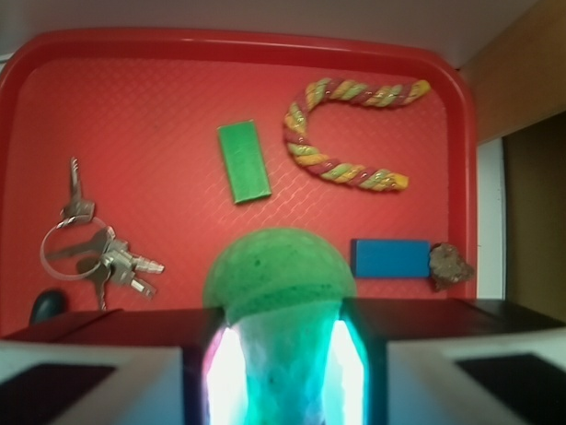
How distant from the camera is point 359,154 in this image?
265 mm

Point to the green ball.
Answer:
(279, 270)

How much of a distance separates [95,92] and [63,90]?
0.030 metres

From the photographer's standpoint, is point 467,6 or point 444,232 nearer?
point 467,6

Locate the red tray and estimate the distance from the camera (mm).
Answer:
(158,48), 249 mm

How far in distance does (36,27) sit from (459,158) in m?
0.388

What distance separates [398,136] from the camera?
0.270 m

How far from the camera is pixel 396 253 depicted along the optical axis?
24.6 centimetres

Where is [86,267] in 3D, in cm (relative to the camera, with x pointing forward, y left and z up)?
(23.4, 16.0, -4.5)

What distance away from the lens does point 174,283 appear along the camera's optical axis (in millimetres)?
242

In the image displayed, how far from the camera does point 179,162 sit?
25.0 cm

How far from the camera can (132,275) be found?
236mm

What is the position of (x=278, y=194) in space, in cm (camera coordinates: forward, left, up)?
(25.6, 0.4, 1.5)

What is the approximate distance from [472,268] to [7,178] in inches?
15.45

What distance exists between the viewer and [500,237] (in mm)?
278

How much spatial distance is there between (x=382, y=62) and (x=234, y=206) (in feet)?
0.595

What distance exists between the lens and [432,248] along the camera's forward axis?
0.260 m
